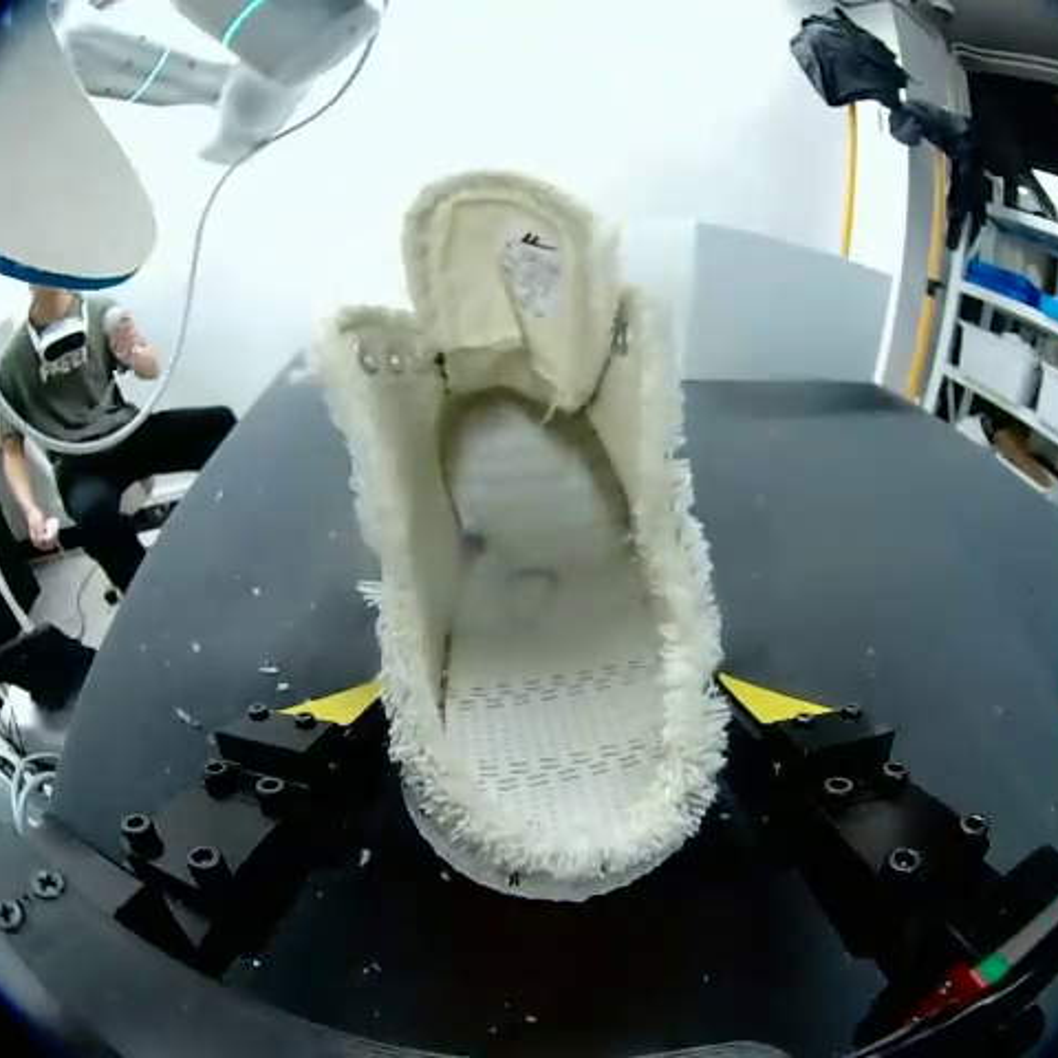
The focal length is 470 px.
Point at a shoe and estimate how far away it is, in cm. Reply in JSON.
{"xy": [594, 799], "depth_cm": 8.5}
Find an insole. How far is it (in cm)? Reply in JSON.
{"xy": [554, 655], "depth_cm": 12.3}
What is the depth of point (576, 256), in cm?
13.0
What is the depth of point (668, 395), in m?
0.104
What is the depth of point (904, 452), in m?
0.293
